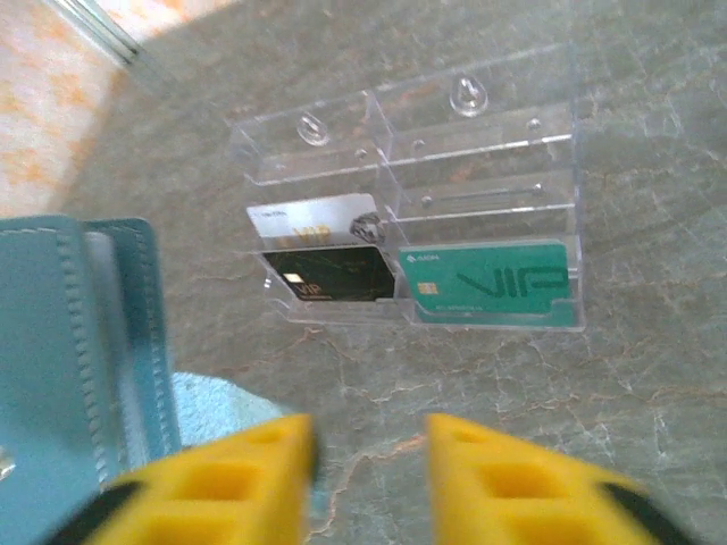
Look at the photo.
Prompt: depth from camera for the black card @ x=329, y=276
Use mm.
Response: 288 mm

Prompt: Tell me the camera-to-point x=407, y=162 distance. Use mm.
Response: 247 mm

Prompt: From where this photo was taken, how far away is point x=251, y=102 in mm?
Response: 475 mm

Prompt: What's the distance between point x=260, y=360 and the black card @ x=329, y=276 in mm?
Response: 89 mm

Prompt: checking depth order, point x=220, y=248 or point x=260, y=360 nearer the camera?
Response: Point x=260, y=360

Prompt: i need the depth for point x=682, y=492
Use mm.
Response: 189 mm

